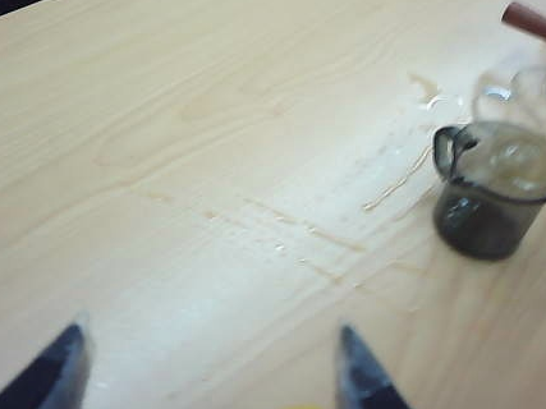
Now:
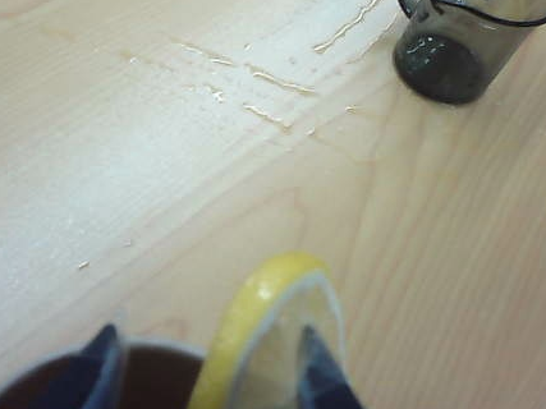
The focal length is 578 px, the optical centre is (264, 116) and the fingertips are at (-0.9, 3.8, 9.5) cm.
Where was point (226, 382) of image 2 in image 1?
out of view
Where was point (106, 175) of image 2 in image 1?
[191, 319]
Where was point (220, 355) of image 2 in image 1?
out of view
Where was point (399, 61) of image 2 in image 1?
[438, 220]
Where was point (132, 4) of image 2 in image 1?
[217, 171]
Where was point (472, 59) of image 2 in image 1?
[502, 221]
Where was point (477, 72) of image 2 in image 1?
[507, 231]
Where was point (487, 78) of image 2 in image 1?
[517, 237]
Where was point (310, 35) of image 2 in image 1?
[360, 195]
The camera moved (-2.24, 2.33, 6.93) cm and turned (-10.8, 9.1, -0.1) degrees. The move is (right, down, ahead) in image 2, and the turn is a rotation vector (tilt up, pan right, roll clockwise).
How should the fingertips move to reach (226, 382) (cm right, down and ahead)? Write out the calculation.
In image 1: out of view, so can't triangulate
Depth ≈ 9.9 cm
Right of the camera = (x - centre x) × depth / focal length = (226 - 264) × 9.9 / 578 = -0.7 cm
Down from the camera = (y - centre y) × depth / focal length = (382 - 116) × 9.9 / 578 = 4.6 cm
Offset = (right, down, depth) - fingertips = (-0.7, 4.6, 9.9) - (-0.9, 3.8, 9.5) = (0.2, 0.8, 0.4) cm
Between the fingers? yes
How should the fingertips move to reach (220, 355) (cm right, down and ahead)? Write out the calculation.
In image 1: out of view, so can't triangulate
Depth ≈ 10.1 cm
Right of the camera = (x - centre x) × depth / focal length = (220 - 264) × 10.1 / 578 = -0.8 cm
Down from the camera = (y - centre y) × depth / focal length = (355 - 116) × 10.1 / 578 = 4.2 cm
Offset = (right, down, depth) - fingertips = (-0.8, 4.2, 10.1) - (-0.9, 3.8, 9.5) = (0.1, 0.4, 0.6) cm
Between the fingers? yes
